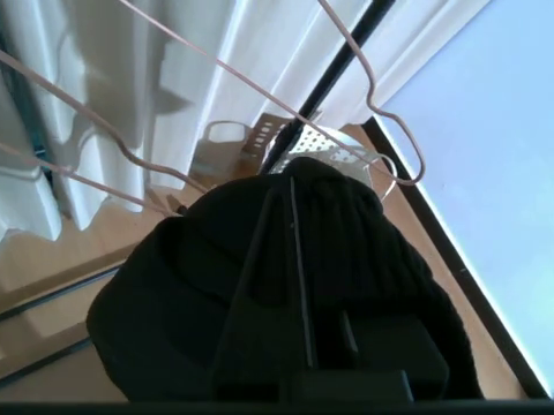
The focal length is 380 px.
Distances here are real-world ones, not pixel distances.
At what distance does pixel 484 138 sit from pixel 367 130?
54.8cm

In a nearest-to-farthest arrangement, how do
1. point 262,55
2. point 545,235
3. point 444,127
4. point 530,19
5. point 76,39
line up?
point 76,39
point 262,55
point 530,19
point 545,235
point 444,127

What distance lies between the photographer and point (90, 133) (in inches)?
33.58

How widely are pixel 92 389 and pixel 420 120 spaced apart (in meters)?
1.485

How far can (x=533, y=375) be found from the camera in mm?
1476

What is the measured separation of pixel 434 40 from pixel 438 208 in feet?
2.240

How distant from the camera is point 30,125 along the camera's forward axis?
0.658 meters

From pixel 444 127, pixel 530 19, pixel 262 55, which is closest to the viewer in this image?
pixel 262 55

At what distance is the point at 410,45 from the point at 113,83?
3.161ft

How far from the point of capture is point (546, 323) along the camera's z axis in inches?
54.87

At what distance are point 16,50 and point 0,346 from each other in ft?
2.882

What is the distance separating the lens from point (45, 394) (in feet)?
3.288

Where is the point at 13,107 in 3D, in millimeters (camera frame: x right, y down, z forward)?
(-427, -162, 607)

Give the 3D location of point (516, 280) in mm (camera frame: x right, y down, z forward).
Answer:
(920, 281, 1439)

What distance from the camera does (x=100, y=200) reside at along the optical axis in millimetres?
1178

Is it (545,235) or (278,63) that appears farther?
(545,235)

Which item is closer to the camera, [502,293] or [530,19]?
[530,19]

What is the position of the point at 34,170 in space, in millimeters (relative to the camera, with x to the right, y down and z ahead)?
(-499, -78, 770)

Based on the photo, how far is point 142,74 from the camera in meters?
0.723

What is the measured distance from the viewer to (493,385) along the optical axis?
58.83 inches

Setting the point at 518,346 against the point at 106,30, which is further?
the point at 518,346

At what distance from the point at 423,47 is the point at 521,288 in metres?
0.975

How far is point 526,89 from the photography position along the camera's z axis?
117.2 cm
